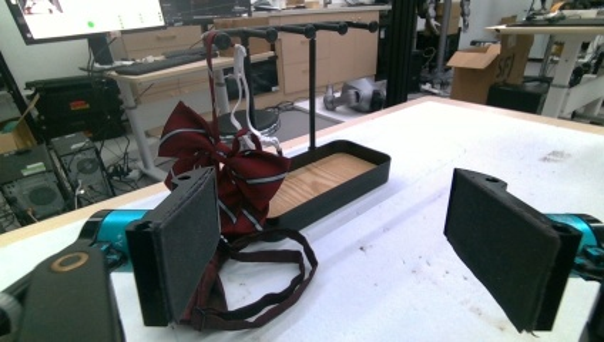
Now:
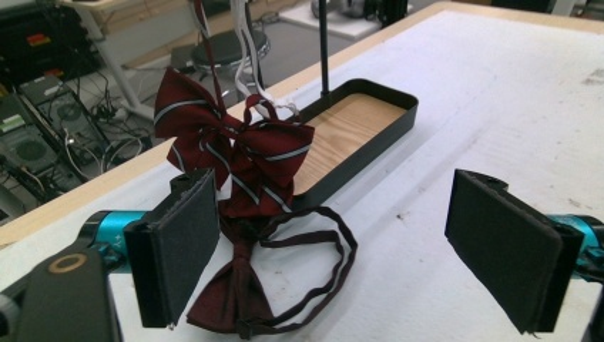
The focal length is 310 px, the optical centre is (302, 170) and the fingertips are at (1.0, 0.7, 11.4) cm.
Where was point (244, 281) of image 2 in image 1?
[207, 283]
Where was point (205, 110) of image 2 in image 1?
[203, 136]
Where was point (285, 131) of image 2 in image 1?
[266, 160]
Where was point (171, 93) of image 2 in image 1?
[177, 121]
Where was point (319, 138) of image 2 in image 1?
[302, 183]
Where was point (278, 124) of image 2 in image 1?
[261, 153]
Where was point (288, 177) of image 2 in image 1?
[264, 200]
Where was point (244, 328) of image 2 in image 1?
[198, 316]
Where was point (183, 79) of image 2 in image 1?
[189, 111]
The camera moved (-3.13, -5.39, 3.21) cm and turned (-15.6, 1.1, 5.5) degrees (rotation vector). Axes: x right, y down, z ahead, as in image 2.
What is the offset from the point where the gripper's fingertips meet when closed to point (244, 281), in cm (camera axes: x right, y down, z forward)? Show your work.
Match in image 1: (207, 283)
Lens distortion: small
Without the rotation = (207, 283) rotated by (15.6, -1.1, -5.5) degrees = (213, 203)
Parallax in y = 203 − 281 = -78 px
Pixels from centre = 203 − 170 = 33 px
Depth = (focal length × move down − pixels from centre × move ahead) ÷ parallax = (310 × (-5.39) − 33 × 3.21) ÷ (-78) = (-1670.9 − 105.93) ÷ (-78) = -1776.83 ÷ (-78) = 22.8 cm
Right of the camera = (x − centre x) × depth ÷ focal length = (244 − 302) × 22.8 ÷ 310 = -4.3 cm
Down from the camera = (y − centre y) × depth ÷ focal length = (281 − 170) × 22.8 ÷ 310 = 8.2 cm
From the fingertips = (right, down, depth) − fingertips = (-4.3, 8.2, 22.8) − (1.0, 0.7, 11.4) = (-5.3, 7.5, 11.4) cm
Between the fingers? no
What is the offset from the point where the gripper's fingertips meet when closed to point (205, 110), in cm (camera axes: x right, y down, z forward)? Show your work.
Match in image 1: (203, 136)
Lens distortion: small
Without the rotation = (203, 136) rotated by (15.6, -1.1, -5.5) degrees = (182, 56)
Parallax in y = 56 − 110 = -54 px
Pixels from centre = 56 − 170 = -114 px
Depth = (focal length × move down − pixels from centre × move ahead) ÷ parallax = (310 × (-5.39) − (-114) × 3.21) ÷ (-54) = (-1670.9 − (-365.94)) ÷ (-54) = -1304.96 ÷ (-54) = 24.2 cm
Right of the camera = (x − centre x) × depth ÷ focal length = (205 − 302) × 24.2 ÷ 310 = -7.6 cm
Down from the camera = (y − centre y) × depth ÷ focal length = (110 − 170) × 24.2 ÷ 310 = -4.7 cm
From the fingertips = (right, down, depth) − fingertips = (-7.6, -4.7, 24.2) − (1.0, 0.7, 11.4) = (-8.6, -5.4, 12.8) cm
Between the fingers? no
